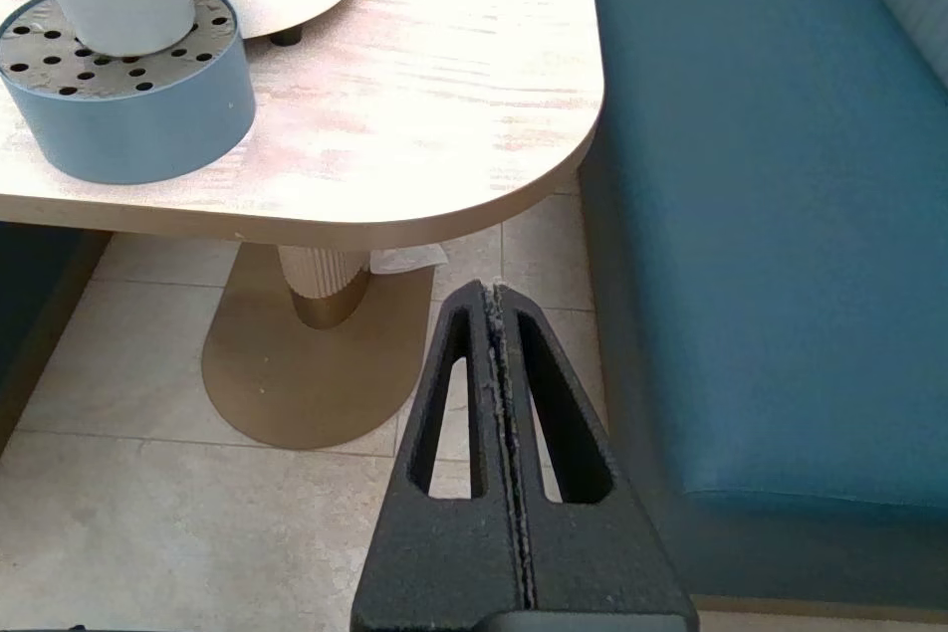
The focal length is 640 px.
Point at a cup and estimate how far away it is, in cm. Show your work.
Position in the image: (121, 14)
Edges: (65, 15), (195, 15)
Apparent span = 195 − 65 = 130 px
True span ≈ 6.0 cm
Depth = focal length × true span ÷ apparent span = 640 × 6.0 ÷ 130 = 29.5 cm
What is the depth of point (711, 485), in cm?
57.0
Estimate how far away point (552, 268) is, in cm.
128.9
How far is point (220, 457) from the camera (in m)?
1.009
